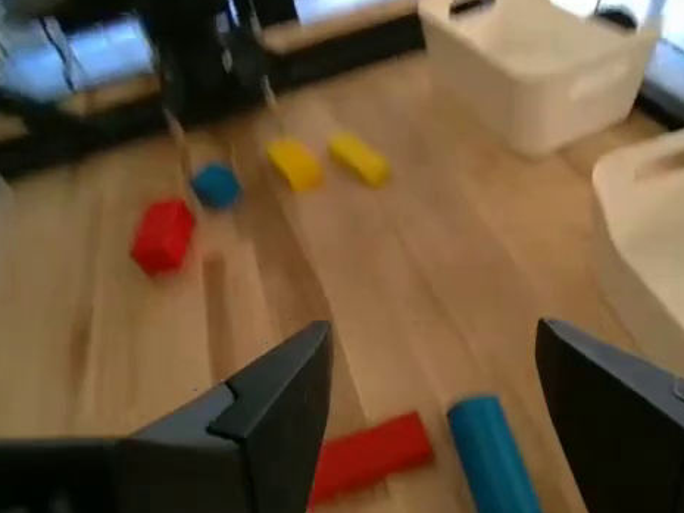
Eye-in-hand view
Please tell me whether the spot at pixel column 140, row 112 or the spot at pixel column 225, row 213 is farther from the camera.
The spot at pixel column 140, row 112.

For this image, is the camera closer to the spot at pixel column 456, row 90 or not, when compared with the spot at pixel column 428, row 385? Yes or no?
No.

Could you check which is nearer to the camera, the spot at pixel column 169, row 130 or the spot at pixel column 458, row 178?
The spot at pixel column 458, row 178.

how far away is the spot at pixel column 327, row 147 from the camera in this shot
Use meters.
0.464 metres.

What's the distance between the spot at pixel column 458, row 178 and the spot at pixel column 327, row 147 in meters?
0.134 metres.

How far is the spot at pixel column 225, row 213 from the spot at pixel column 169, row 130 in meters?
0.179 metres.

